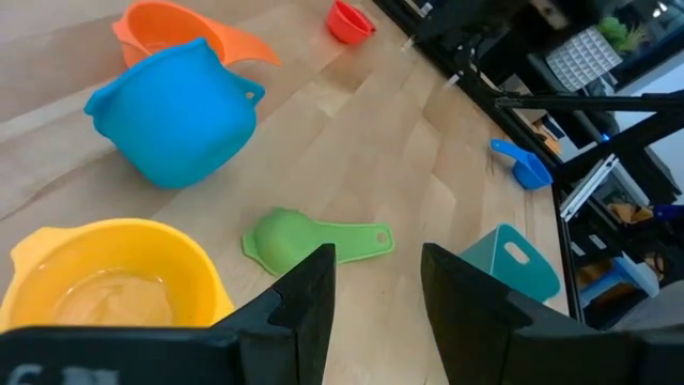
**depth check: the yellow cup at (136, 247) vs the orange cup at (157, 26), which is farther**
the orange cup

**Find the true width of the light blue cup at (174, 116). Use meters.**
~0.073 m

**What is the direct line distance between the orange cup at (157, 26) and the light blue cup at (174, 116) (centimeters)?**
~12.9 cm

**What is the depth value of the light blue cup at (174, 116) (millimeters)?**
~193 mm

